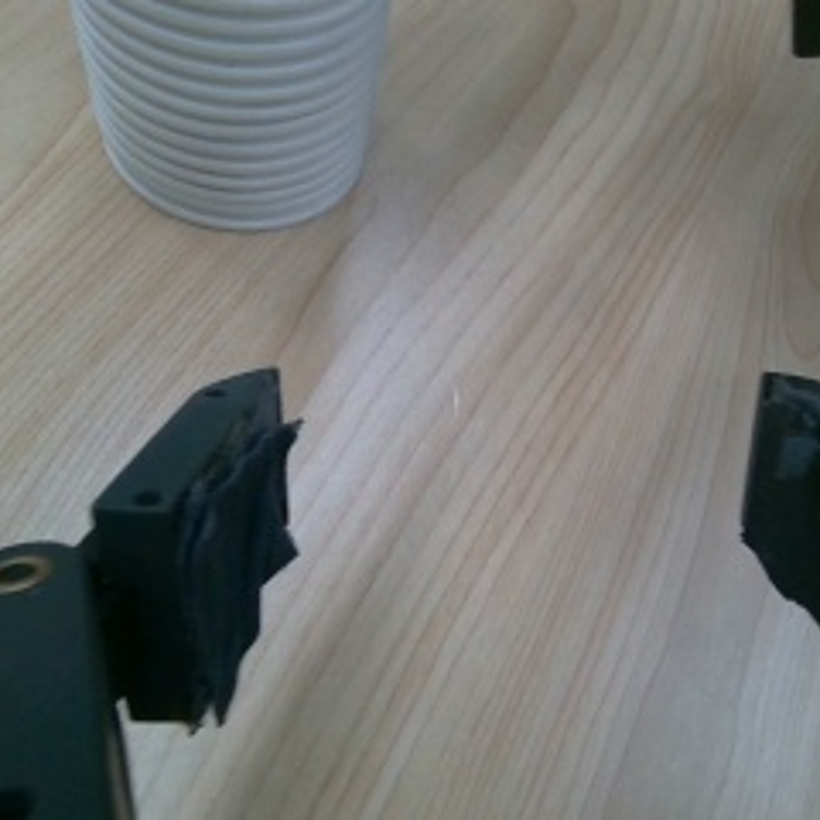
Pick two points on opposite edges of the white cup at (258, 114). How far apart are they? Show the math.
Actual size ≈ 6.7 cm
Edges: (97, 114), (370, 114)
Size in pixels = 370 - 97 = 273 px
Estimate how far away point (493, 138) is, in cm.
23.2
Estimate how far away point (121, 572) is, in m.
0.072
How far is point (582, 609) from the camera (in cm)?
16.9
